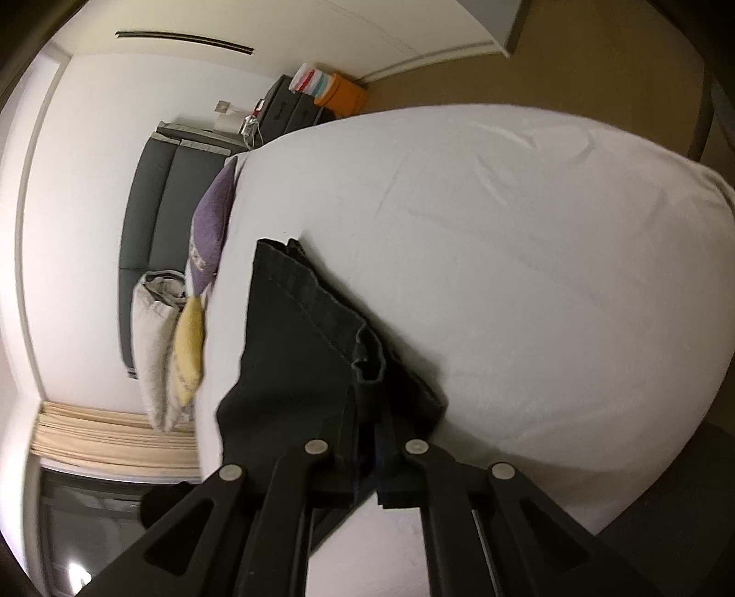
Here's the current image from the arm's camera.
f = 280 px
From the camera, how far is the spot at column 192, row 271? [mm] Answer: 964 millimeters.
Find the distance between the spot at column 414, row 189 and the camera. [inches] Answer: 5.5 inches.
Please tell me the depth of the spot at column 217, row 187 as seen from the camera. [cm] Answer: 84.4 centimeters.
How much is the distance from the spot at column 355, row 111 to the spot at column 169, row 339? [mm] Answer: 1850 millimeters.
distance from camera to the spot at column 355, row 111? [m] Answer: 1.391 meters.
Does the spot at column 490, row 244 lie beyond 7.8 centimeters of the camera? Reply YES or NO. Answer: YES.
